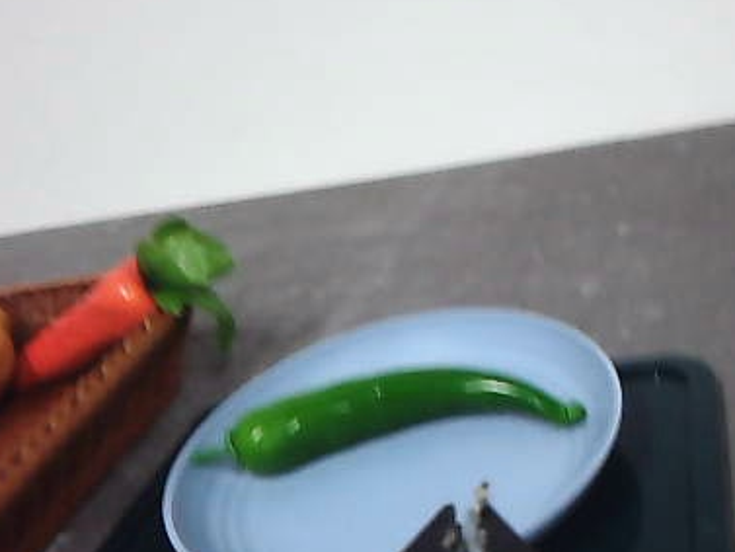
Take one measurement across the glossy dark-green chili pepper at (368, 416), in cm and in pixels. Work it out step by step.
Actual size ≈ 14.4 cm
Edge pixels: (226, 440), (540, 389)
Size in pixels = √((540 - 226)² + (440 - 389)²) = 318 px
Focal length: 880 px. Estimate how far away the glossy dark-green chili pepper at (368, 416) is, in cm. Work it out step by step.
Depth = focal length · actual size / size in pixels = 880 · 14.4 / 318 = 39.8 cm
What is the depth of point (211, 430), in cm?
42.1
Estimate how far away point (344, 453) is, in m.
0.414
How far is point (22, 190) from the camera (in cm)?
84.9
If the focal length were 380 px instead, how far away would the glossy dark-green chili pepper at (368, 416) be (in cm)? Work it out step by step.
Depth = focal length · actual size / size in pixels = 380 · 14.4 / 318 = 17.2 cm
